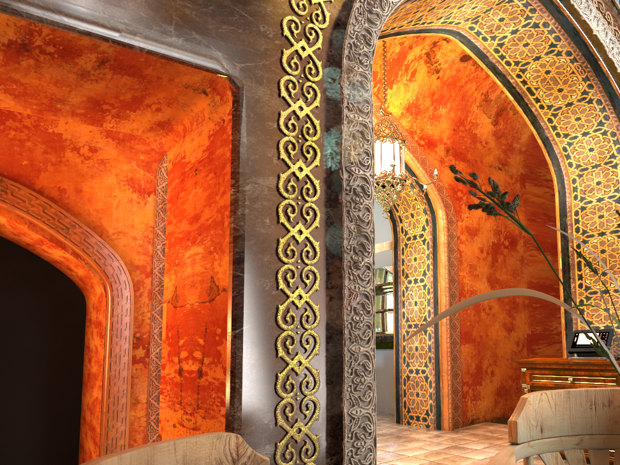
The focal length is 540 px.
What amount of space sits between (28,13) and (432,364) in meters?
6.50

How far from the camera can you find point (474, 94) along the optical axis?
8.08 m

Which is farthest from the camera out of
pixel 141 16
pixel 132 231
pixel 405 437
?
pixel 405 437

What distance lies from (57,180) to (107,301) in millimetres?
1174

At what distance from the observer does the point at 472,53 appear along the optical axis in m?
5.63

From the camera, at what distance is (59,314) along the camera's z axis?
614 cm

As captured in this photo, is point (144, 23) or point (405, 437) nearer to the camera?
point (144, 23)

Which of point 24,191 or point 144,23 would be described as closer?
point 144,23

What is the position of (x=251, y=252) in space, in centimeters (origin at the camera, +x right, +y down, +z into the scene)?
(-28, 10, 285)

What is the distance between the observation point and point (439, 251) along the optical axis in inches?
307

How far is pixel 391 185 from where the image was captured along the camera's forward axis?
21.0ft

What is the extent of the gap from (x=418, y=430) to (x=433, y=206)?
10.7ft

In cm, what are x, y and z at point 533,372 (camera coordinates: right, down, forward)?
(246, 155, 558)

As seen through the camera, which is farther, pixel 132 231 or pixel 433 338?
pixel 433 338

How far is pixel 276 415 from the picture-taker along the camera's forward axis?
275 centimetres

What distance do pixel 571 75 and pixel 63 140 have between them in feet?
16.0

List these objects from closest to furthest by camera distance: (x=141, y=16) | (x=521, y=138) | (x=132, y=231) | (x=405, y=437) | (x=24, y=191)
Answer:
(x=141, y=16) → (x=24, y=191) → (x=132, y=231) → (x=405, y=437) → (x=521, y=138)

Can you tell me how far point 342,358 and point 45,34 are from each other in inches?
79.2

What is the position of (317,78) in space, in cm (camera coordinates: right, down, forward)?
(4, -86, 320)

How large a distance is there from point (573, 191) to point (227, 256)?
4.59 m

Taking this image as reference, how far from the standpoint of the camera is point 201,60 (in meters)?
2.89

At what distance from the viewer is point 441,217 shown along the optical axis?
7.84 meters

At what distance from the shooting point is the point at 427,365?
7.77 meters
